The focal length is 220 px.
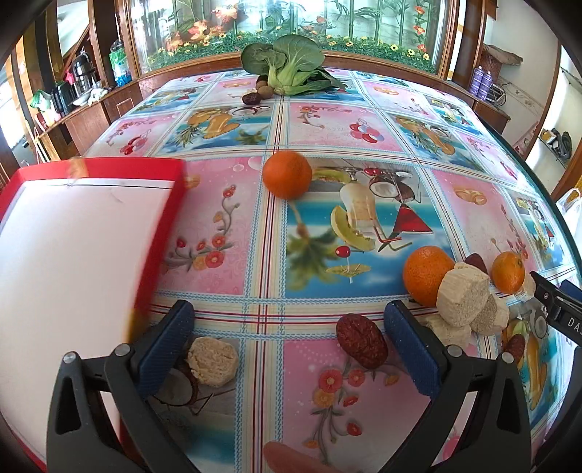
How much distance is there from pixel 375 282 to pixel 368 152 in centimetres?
13.8

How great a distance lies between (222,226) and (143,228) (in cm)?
5.3

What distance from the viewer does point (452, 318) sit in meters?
0.077

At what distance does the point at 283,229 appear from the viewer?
144 mm

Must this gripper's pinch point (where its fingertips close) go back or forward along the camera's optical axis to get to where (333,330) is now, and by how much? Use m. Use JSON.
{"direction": "back", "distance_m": 0.024}

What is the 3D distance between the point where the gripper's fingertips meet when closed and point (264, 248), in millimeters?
34

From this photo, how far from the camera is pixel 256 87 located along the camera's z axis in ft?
0.965

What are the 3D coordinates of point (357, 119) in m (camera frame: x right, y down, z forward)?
(0.088, -0.154, 0.247)

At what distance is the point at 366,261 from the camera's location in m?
0.130

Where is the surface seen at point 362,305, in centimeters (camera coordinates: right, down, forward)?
(4.0, 3.6, 11.4)

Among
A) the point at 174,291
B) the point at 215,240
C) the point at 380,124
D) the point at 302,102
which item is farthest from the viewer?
the point at 302,102

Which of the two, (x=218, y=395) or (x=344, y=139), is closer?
(x=218, y=395)

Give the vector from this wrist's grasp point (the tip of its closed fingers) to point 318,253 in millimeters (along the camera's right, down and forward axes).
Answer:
(18, -27, 3)

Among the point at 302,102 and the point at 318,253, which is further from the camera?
the point at 302,102

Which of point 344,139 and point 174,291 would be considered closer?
point 174,291

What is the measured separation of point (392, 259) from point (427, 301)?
0.128 feet

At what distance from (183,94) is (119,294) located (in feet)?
1.330

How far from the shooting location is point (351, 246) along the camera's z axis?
5.39 inches

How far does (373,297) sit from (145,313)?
131mm

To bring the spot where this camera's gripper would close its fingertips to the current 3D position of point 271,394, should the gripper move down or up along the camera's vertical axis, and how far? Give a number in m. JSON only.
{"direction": "down", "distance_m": 0.038}

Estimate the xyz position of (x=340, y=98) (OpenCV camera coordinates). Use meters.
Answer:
(0.082, -0.221, 0.294)

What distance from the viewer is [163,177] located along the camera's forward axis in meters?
0.135

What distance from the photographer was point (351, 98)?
300 millimetres

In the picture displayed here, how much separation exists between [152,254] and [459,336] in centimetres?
17.3

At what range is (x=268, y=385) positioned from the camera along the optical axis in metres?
0.090

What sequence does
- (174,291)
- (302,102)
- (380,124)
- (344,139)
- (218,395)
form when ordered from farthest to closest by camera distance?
(302,102)
(380,124)
(344,139)
(174,291)
(218,395)

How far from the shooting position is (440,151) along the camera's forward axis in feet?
0.712
